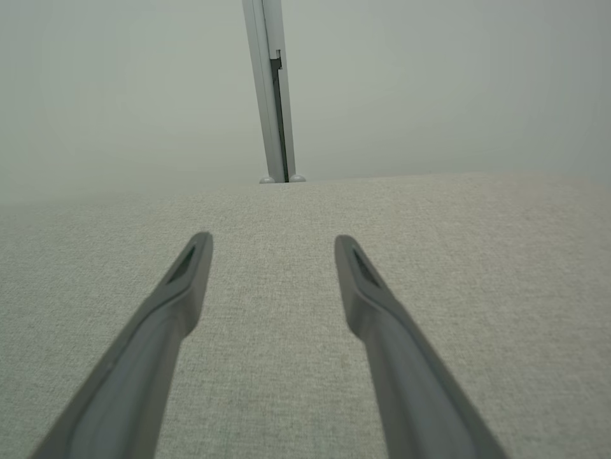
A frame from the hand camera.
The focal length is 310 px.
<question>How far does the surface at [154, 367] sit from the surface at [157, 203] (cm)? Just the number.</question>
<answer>38.4</answer>
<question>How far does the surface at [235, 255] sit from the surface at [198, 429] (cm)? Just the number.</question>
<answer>14.6</answer>
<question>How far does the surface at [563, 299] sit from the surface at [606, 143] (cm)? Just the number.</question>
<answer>61.8</answer>
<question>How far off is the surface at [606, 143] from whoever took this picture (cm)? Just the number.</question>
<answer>63.3</answer>
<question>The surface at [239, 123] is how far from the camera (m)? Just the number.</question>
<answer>0.660</answer>
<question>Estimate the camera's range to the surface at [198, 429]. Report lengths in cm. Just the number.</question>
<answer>16.2</answer>
